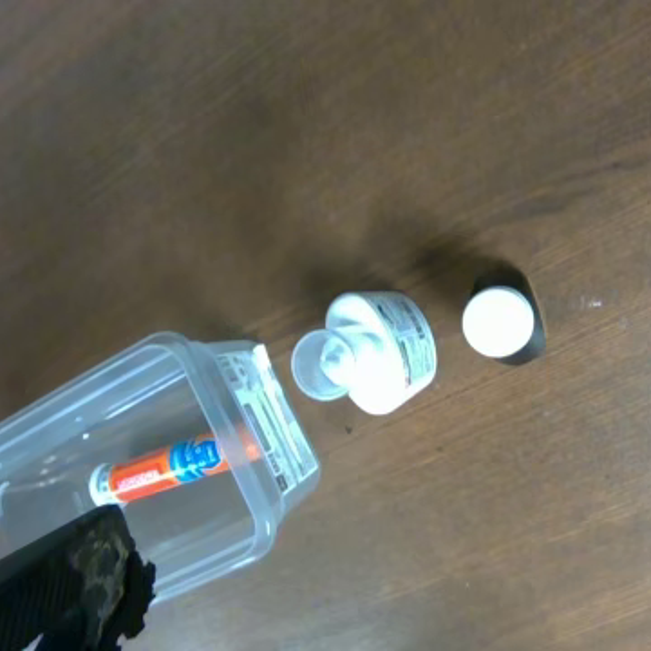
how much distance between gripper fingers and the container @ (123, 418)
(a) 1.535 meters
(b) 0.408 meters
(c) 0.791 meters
b
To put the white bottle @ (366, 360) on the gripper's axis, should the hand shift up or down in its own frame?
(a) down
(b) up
a
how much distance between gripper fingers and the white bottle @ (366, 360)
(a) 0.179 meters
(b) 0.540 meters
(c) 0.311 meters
a
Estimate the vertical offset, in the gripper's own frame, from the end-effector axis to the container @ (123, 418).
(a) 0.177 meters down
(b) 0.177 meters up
a
